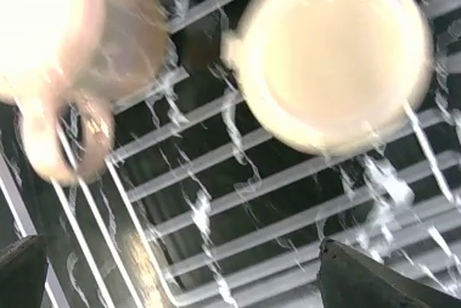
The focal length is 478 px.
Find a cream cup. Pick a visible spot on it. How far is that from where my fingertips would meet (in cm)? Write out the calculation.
Where the fingertips would meet: at (179, 252), depth ~ 14.9 cm
Cream cup: at (332, 57), depth ~ 20.7 cm
Ahead = object depth - fingertip depth = 20.7 - 14.9 = 5.8 cm
Right of the fingertips ~ 6.6 cm
Down from the fingertips ~ -7.7 cm
Total distance = sqrt(ahead**2 + right**2 + down**2) = sqrt(5.8**2 + 6.6**2 + (-7.7)**2) = 11.7 cm
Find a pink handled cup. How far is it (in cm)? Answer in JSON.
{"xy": [35, 3], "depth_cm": 20.4}
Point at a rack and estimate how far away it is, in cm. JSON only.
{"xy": [280, 265], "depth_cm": 33.1}
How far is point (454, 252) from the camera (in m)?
0.30
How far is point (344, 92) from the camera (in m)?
0.21
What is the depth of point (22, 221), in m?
0.37
